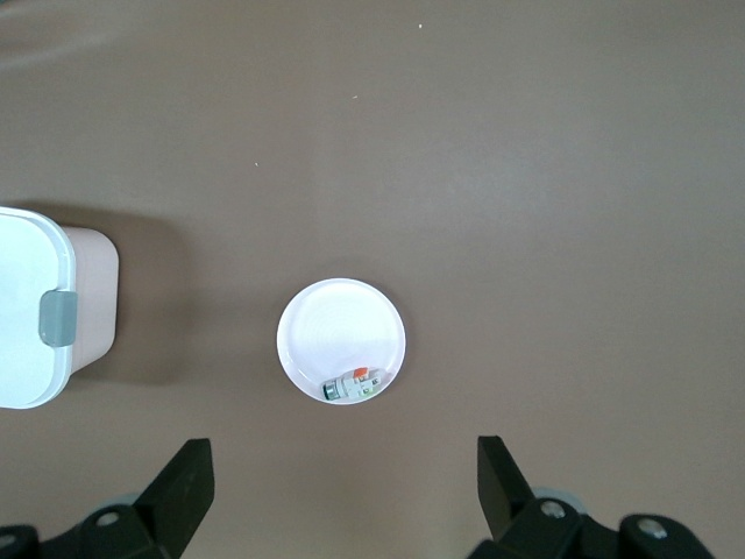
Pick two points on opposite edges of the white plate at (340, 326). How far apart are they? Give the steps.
Physical size ≈ 18.3 cm
Opposite edges: (277, 341), (404, 341)
Size in the image = 404 − 277 = 127 px
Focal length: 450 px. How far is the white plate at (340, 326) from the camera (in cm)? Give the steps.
Distance from the camera = focal length × physical size ÷ size in the image = 450 × 18.3 ÷ 127 = 64.8 cm
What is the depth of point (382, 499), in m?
0.686
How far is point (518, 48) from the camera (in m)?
0.608
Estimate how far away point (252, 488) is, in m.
0.696
